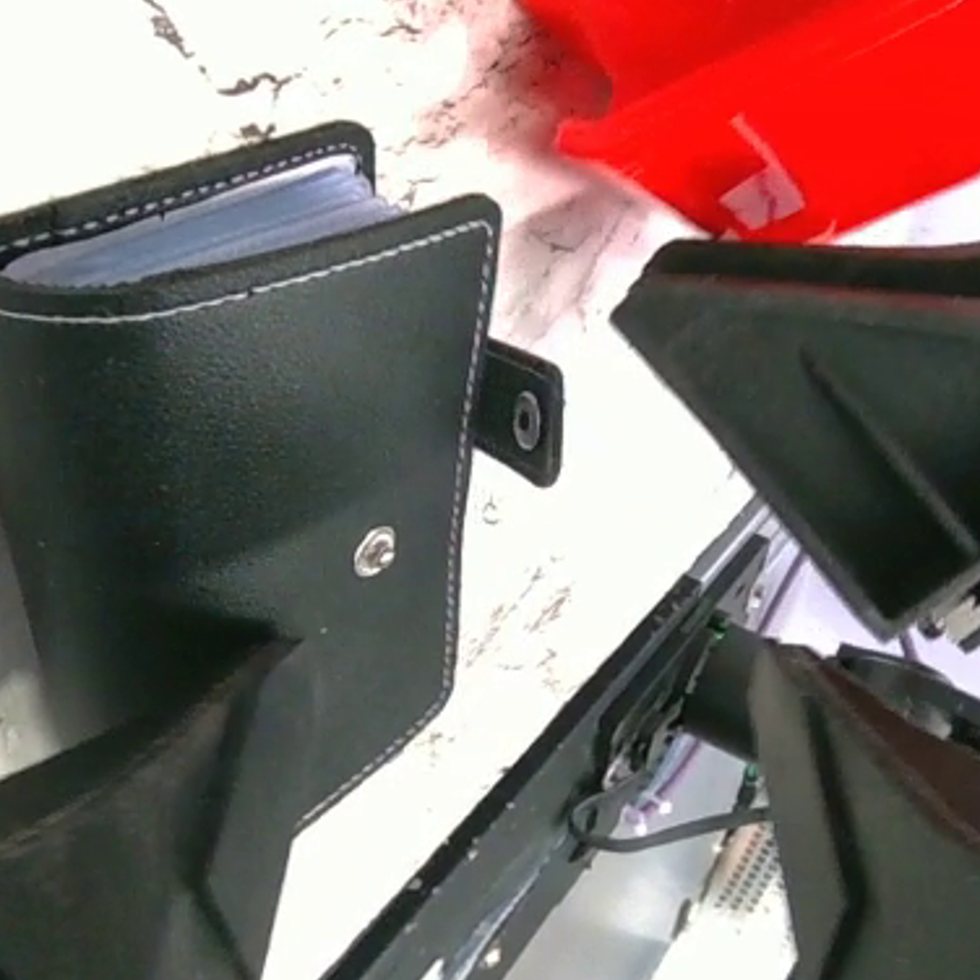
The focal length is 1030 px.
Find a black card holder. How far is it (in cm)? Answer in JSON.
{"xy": [233, 444], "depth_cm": 12.7}
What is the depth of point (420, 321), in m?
0.145
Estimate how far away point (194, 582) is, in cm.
13.4
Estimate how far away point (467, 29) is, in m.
0.179
